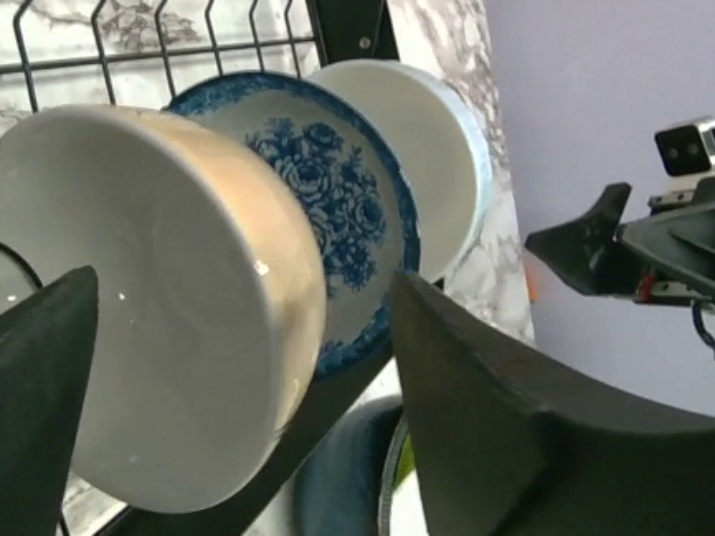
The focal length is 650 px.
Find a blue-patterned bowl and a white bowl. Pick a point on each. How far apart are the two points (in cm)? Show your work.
Blue-patterned bowl: pixel (331, 157), depth ≈ 26.6 cm
White bowl: pixel (119, 210), depth ≈ 18.6 cm
Difference in the image plane ≈ 7.1 cm
Depth difference = 26.6 - 18.6 = 8.0 cm
Straight-line distance = √(difference in the image plane² + depth difference²) = √(7.1² + 8.0²) = 10.7 cm
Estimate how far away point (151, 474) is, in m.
0.182
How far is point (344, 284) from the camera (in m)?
0.268
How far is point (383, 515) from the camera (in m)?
0.297
